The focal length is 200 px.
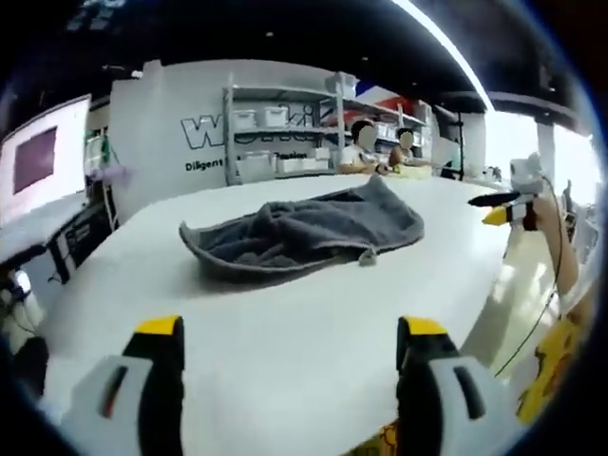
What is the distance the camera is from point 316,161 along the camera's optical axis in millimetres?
2560

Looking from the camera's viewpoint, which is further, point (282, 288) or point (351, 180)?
point (351, 180)

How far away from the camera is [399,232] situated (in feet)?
1.042

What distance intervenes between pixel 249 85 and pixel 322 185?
72.07 inches

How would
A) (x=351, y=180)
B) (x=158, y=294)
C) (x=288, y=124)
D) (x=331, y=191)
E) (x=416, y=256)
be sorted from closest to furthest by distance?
(x=158, y=294) → (x=416, y=256) → (x=331, y=191) → (x=351, y=180) → (x=288, y=124)

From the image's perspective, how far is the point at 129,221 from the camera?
57.3 centimetres

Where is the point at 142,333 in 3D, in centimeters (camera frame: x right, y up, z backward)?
(-7.8, -5.3, -6.6)

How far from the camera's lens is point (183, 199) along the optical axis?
2.820 feet

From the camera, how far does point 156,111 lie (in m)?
1.776

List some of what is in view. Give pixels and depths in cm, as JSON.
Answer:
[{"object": "grey towel", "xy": [302, 233], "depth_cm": 26.3}, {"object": "white table", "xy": [285, 323], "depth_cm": 17.1}]

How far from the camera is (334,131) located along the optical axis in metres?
2.452

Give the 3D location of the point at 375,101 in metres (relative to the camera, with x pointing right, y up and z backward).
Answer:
(1.679, 2.791, -3.504)

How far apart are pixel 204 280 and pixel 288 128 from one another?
225.6cm

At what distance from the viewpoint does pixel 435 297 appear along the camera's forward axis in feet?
0.572

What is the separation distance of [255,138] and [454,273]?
2874 millimetres

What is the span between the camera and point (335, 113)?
2962 mm

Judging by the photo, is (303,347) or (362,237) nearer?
(303,347)

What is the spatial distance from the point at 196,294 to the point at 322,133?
326.4 cm
